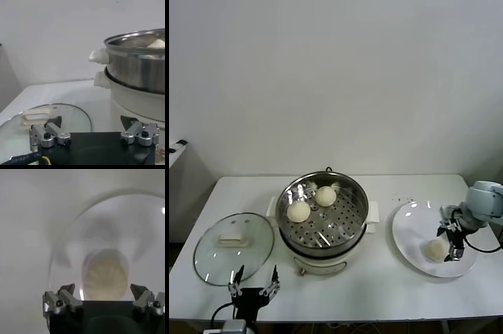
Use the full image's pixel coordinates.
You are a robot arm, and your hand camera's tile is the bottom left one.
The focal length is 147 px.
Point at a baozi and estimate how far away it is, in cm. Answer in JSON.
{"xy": [106, 274], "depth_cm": 27.1}
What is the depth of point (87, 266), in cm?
26.9
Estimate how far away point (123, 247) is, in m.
0.28
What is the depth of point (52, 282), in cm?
26.3
